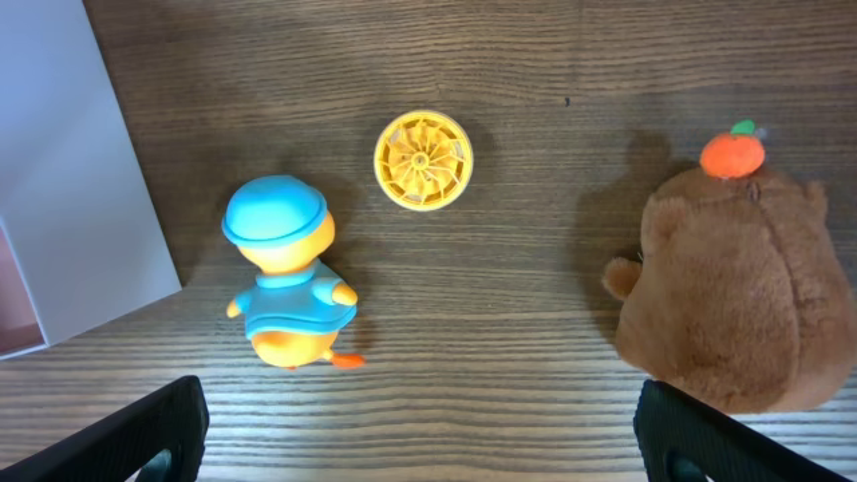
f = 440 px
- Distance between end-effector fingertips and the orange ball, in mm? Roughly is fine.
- The fingertips are 183 millimetres from the orange ball.
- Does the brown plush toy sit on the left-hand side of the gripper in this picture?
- Nope.
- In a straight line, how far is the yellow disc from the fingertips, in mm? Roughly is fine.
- Distance is 151 millimetres.
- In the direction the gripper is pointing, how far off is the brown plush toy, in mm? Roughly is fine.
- Still 71 millimetres.
